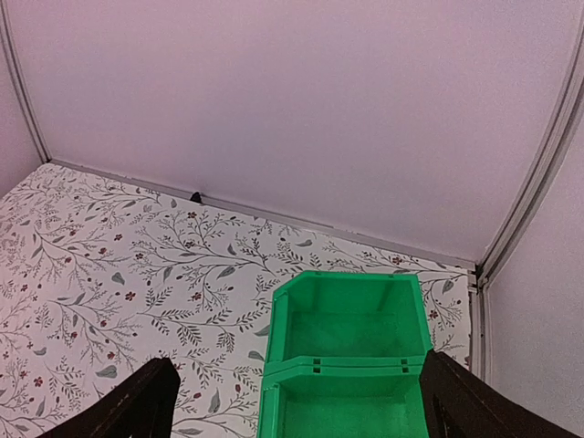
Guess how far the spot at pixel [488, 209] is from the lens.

Roughly 423 mm.

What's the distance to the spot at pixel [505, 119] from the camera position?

Roughly 331 mm.

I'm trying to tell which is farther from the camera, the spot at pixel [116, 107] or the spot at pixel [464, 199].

The spot at pixel [116, 107].

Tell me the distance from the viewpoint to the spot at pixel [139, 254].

Roughly 479 mm.

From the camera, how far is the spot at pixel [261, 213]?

Roughly 562 mm.

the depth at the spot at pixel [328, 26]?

Roughly 340 mm.

